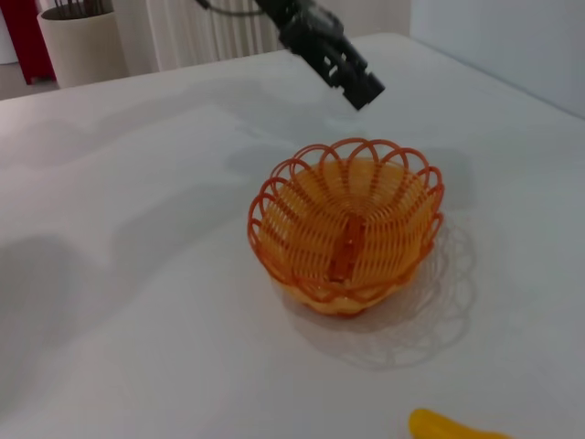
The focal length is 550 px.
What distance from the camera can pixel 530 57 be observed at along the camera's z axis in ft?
1.96

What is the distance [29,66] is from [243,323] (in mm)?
2423

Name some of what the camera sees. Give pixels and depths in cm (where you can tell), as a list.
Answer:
- banana [448,426]
- pale pot [83,41]: 165.9 cm

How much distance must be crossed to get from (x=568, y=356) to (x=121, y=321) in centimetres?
26.4

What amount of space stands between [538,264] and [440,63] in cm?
41.6

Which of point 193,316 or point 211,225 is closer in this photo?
point 193,316

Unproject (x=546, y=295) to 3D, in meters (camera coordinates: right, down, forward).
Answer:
(0.153, 0.046, 0.345)

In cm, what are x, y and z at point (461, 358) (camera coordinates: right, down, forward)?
(9.0, 7.6, 30.8)

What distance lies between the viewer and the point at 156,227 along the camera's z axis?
17.39 inches

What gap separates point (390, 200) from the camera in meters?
0.41

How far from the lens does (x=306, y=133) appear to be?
57.0cm

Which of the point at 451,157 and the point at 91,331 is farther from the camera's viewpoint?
the point at 451,157

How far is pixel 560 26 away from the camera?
549 mm

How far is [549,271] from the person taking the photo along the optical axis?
0.36 meters

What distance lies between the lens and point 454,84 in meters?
0.65

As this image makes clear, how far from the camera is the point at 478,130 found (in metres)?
0.55

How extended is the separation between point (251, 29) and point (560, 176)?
4.311 ft

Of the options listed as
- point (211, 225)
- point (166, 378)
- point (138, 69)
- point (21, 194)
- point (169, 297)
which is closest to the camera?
point (166, 378)
